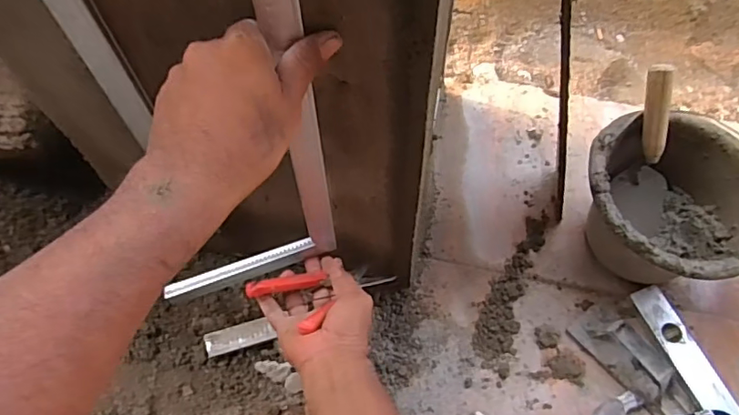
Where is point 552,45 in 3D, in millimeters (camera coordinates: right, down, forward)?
(360, -316, 1053)

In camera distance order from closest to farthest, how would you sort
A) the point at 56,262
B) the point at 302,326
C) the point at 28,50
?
the point at 56,262 → the point at 28,50 → the point at 302,326

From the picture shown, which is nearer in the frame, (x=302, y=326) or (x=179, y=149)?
(x=179, y=149)

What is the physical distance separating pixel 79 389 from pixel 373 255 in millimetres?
438

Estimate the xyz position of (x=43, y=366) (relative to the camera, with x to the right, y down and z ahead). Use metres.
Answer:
(-0.139, 0.069, 0.241)

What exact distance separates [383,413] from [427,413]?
252mm

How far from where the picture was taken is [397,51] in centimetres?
39.0

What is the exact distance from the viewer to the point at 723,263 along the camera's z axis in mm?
636

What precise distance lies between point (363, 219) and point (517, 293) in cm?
29.4

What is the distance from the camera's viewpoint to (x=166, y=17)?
0.413 m

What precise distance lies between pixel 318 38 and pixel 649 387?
622mm

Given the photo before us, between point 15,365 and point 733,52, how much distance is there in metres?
1.279

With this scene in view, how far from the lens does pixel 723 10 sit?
108.3cm

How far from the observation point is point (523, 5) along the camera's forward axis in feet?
3.581

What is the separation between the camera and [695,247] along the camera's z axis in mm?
742

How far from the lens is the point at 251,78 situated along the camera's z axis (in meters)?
0.335

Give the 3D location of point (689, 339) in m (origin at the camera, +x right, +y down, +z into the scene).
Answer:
(0.450, 0.185, 0.726)

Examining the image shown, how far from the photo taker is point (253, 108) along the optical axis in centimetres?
33.5

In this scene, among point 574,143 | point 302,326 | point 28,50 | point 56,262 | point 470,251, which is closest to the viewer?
point 56,262

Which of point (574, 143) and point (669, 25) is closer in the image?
point (574, 143)

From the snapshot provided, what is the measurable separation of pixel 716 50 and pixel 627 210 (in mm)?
524

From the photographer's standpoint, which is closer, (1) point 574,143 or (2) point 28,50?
(2) point 28,50

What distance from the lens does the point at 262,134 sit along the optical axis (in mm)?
342
